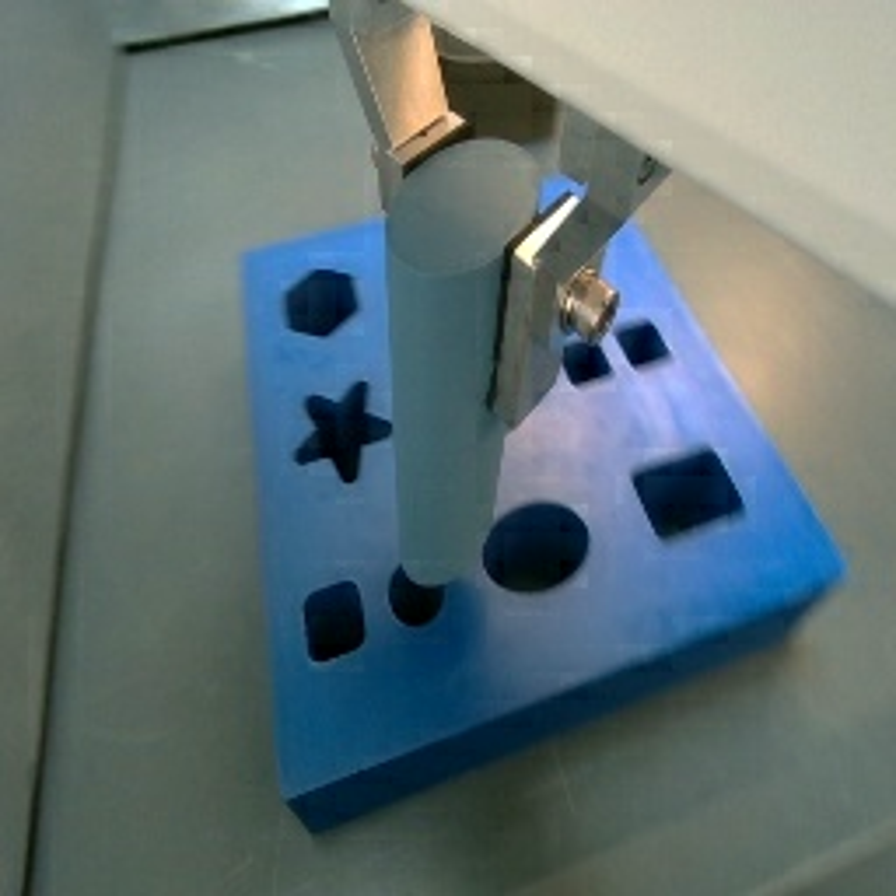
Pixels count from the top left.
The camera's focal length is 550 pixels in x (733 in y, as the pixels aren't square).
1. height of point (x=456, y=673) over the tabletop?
Relative to the tabletop, the height of point (x=456, y=673) is 5.0 cm.
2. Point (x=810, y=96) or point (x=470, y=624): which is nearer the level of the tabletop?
The one that's lower is point (x=470, y=624).
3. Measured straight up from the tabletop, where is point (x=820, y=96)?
Point (x=820, y=96) is 21.8 cm above the tabletop.
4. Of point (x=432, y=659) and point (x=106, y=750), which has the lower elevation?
Of point (x=432, y=659) and point (x=106, y=750), point (x=106, y=750) is lower.
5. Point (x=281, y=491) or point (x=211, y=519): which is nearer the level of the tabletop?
The one that's lower is point (x=211, y=519).
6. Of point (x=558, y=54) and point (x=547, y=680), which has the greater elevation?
The one that's higher is point (x=558, y=54).
